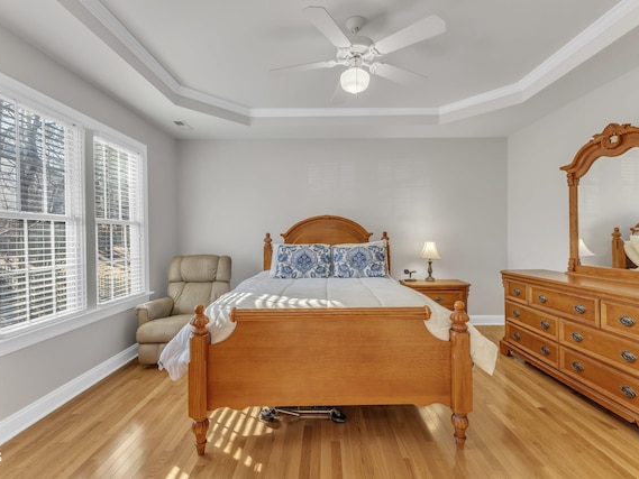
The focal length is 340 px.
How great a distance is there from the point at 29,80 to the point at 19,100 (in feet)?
0.57

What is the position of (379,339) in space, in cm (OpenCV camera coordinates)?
(34, 57, 196)

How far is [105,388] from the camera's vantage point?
2789mm

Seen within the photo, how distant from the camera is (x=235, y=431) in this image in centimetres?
216

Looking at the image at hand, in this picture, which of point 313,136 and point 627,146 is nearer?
point 627,146

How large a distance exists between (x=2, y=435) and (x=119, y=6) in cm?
271

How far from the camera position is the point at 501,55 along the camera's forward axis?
9.01 feet

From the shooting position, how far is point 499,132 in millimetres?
4205

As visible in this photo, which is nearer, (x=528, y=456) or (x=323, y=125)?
(x=528, y=456)

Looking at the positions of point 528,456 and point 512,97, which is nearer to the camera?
point 528,456

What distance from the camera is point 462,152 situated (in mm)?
4390

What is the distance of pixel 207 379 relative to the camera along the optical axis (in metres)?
1.93

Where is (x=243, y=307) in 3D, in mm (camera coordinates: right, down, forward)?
(-457, 411, 2058)

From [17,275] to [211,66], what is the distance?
6.93 ft

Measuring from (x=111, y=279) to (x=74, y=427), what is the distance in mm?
1351

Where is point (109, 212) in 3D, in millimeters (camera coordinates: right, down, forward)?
(-1948, -251, 3202)

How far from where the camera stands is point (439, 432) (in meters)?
2.10

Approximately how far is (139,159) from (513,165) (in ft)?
14.5

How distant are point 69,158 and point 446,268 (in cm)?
412

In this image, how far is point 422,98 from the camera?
3.57m

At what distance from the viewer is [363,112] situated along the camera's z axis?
12.7ft

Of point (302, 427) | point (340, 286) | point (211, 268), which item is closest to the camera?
point (302, 427)

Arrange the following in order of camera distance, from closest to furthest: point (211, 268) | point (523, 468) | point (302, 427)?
1. point (523, 468)
2. point (302, 427)
3. point (211, 268)
